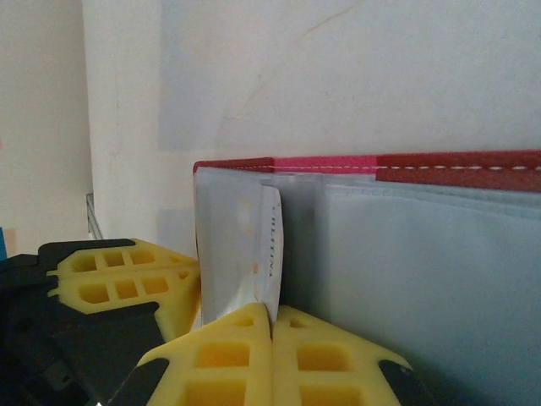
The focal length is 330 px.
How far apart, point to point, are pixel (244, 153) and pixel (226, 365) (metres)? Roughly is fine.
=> 0.07m
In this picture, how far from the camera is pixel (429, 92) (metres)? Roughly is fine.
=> 0.06m
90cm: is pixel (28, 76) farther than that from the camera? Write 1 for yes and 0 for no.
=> 0
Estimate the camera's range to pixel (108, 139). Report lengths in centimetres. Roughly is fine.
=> 36cm
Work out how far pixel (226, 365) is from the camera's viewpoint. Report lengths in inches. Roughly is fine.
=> 3in
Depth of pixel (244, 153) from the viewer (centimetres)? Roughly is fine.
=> 12cm
